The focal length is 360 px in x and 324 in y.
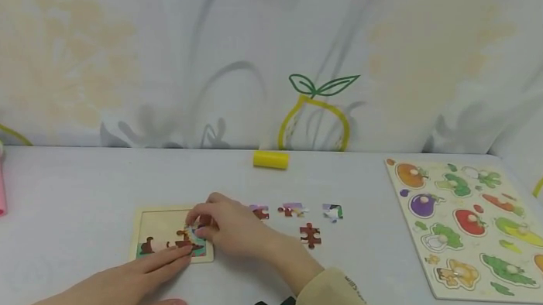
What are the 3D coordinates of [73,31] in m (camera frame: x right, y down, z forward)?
(-0.266, -0.180, 0.495)

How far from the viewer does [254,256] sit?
41.9cm

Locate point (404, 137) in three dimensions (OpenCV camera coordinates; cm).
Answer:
(24.5, -3.0, 68.0)

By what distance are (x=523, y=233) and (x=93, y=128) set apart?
2.277 ft

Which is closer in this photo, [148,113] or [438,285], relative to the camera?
[438,285]

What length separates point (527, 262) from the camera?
0.500m

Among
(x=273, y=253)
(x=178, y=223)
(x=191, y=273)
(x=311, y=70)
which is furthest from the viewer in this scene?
(x=311, y=70)

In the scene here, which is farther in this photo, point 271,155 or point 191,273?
point 271,155

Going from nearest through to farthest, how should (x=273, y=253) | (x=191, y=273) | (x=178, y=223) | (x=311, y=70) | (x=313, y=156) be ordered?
1. (x=273, y=253)
2. (x=191, y=273)
3. (x=178, y=223)
4. (x=311, y=70)
5. (x=313, y=156)

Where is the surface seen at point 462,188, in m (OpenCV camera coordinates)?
(0.318, 0.067, 0.610)

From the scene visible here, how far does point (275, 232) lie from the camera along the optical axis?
42.3 cm

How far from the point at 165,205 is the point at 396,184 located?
0.372 meters

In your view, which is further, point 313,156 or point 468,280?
point 313,156

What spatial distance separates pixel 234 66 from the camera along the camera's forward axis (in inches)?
22.18

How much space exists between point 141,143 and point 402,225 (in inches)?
17.81

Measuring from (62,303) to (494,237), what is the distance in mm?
558

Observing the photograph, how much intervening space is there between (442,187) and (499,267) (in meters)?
0.161

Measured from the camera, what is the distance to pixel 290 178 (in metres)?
0.607

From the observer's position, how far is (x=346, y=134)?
67.0 cm

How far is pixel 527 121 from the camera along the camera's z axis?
0.639m

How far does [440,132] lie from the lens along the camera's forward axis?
680 millimetres

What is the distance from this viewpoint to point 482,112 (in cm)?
65.5

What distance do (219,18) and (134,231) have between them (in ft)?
1.134
